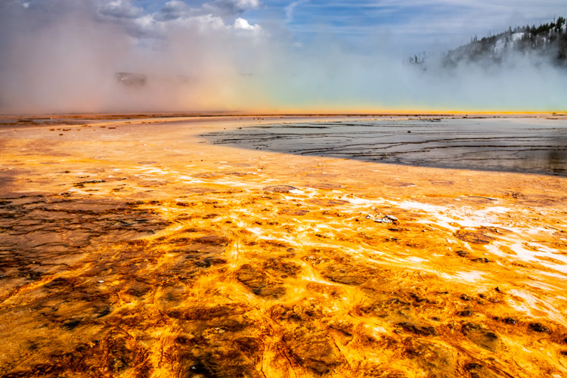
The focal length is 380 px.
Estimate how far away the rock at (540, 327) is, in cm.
233.6
